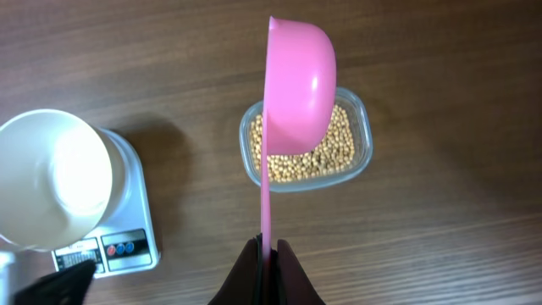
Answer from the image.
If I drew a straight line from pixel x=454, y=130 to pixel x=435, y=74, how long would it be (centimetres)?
Approximately 8.9 centimetres.
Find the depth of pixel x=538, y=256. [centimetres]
Estimated at 38.8 centimetres.
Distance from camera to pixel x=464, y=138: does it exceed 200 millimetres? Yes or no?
Yes
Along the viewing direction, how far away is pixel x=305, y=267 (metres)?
Looks like 0.402 metres.
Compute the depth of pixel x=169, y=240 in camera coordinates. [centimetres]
The camera is 41.3 centimetres from pixel x=169, y=240.
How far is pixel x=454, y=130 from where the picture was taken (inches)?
About 15.9 inches.
